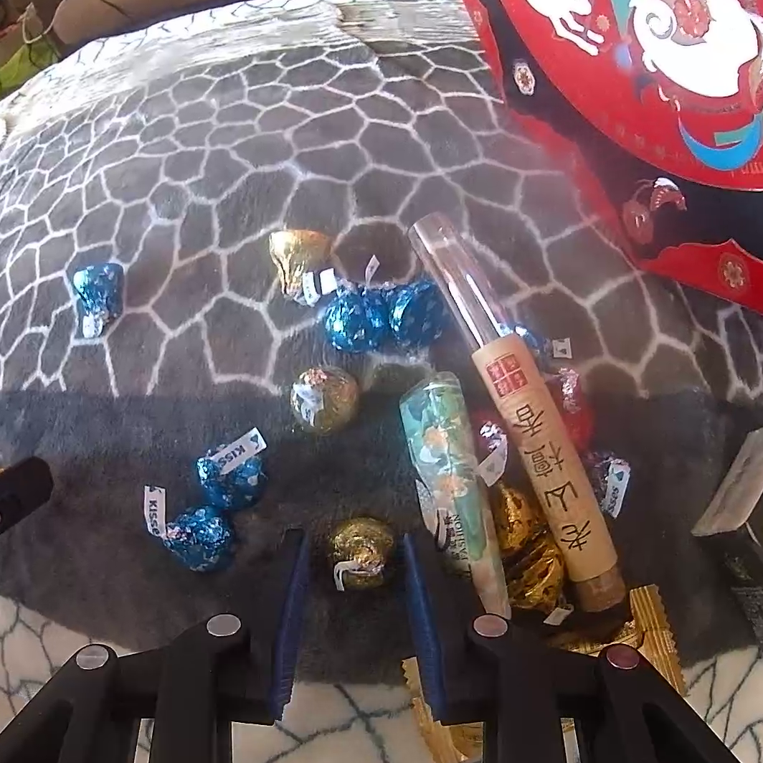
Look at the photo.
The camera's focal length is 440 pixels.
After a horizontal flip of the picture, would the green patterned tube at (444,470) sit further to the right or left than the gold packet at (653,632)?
Right

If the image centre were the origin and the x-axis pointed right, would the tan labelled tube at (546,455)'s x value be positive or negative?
Positive

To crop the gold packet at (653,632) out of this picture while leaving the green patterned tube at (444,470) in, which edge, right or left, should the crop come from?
Right

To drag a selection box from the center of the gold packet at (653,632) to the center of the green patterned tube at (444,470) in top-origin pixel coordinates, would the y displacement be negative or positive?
Negative

